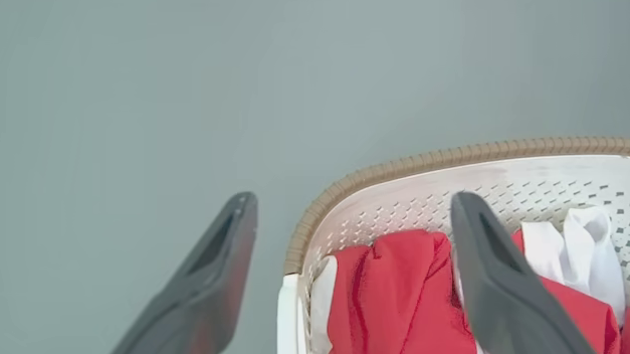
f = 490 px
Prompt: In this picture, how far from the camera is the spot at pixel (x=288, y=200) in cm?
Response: 42.3 cm.

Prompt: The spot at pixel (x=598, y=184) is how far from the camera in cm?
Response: 35.2 cm.

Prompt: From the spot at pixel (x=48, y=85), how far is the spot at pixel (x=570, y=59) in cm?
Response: 52.0 cm.

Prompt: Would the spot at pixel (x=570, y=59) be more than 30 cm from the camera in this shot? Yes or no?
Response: Yes.

